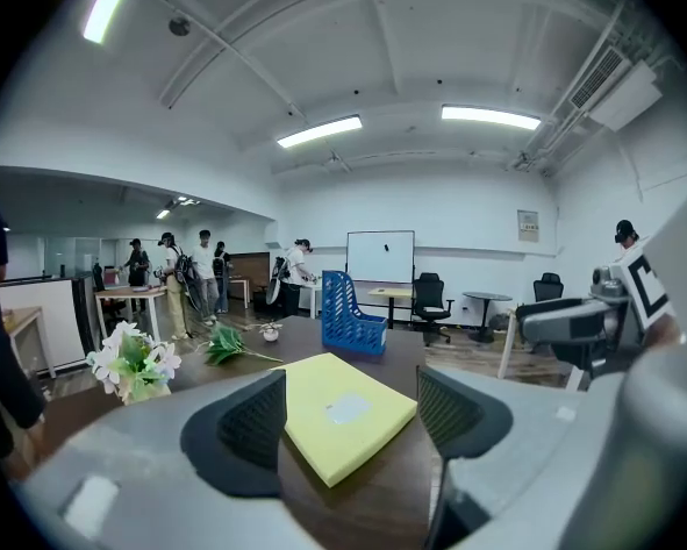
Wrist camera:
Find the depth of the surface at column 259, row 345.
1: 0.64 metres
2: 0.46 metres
1
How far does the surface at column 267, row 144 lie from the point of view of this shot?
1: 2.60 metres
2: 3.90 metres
1
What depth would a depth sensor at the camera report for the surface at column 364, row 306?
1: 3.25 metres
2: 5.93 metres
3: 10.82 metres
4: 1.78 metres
1
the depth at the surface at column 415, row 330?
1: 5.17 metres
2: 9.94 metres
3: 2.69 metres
3
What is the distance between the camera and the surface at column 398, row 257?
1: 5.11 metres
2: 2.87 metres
2
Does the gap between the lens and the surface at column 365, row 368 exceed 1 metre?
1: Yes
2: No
2
